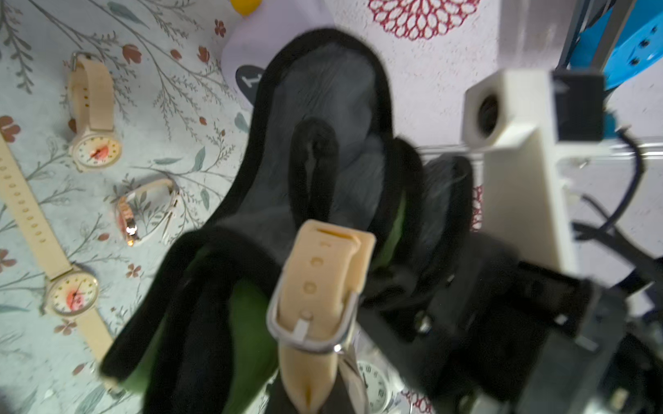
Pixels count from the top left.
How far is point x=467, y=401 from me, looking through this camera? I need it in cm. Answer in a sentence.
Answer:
The camera's distance to point x=467, y=401 comes out to 10.2 centimeters.
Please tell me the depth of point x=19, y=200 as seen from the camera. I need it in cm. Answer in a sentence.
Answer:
Point x=19, y=200 lies at roughly 16.9 centimeters from the camera.
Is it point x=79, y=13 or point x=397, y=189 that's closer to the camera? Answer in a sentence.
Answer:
In the comparison between point x=79, y=13 and point x=397, y=189, the closer to the camera is point x=397, y=189.
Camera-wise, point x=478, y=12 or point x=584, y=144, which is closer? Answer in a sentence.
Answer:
Weighing point x=478, y=12 against point x=584, y=144 for camera distance, the nearer is point x=584, y=144.
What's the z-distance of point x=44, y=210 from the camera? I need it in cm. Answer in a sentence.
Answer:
Point x=44, y=210 sits 18.1 centimeters from the camera.
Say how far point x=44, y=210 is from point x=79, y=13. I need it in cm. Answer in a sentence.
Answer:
The 3D distance between point x=44, y=210 and point x=79, y=13 comes to 13.6 centimeters.
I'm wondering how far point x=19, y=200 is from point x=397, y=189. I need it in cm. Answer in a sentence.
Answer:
The estimated distance from point x=19, y=200 to point x=397, y=189 is 24.0 centimeters.
